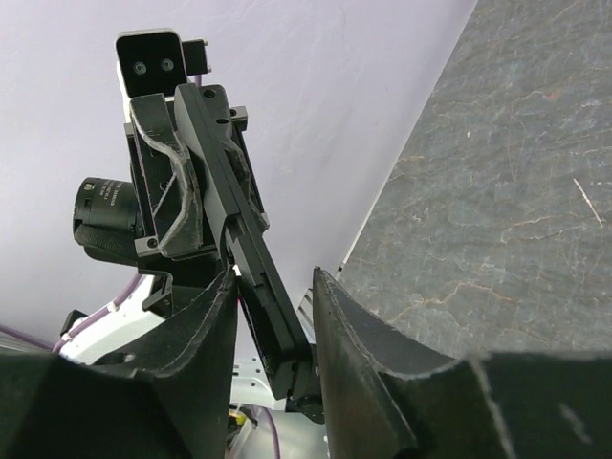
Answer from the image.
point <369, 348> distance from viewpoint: 0.079m
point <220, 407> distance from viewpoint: 0.111m
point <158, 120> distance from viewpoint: 0.235m
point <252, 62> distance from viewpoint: 0.728m
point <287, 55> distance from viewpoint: 0.745m
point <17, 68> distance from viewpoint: 0.608m
